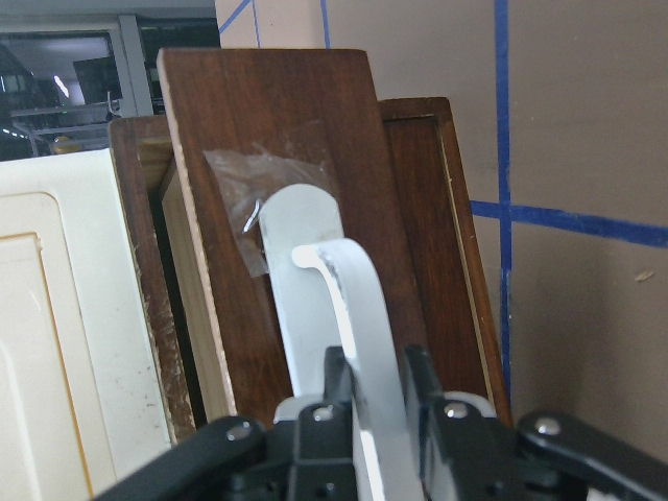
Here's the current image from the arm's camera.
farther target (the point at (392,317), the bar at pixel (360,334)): The point at (392,317)
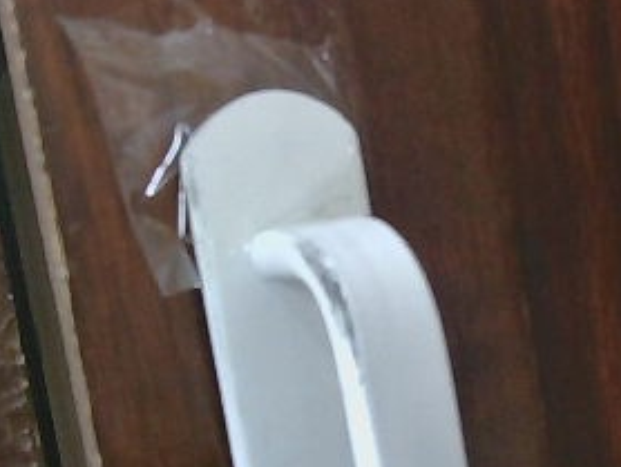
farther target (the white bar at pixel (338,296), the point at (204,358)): The point at (204,358)
